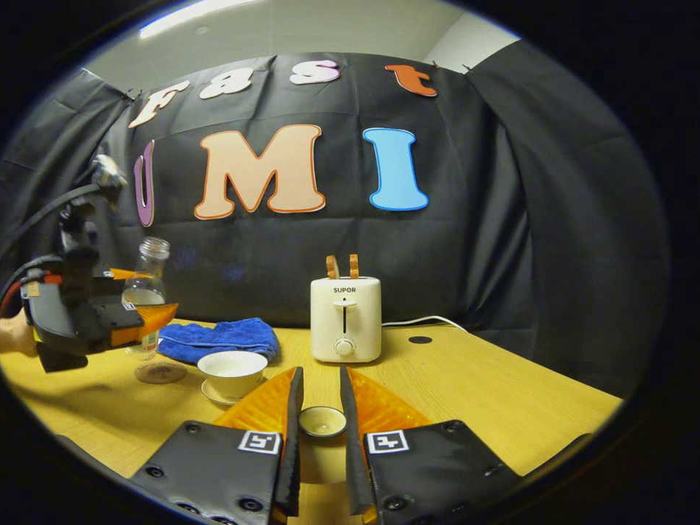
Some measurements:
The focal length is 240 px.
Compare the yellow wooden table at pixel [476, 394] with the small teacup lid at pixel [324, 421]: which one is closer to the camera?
I'd say the small teacup lid.
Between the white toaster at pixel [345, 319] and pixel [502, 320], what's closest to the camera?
Looks like the white toaster at pixel [345, 319].
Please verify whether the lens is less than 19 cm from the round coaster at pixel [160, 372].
no
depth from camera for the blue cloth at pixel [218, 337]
It's roughly 39 cm from the lens.
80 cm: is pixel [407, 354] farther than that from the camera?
no
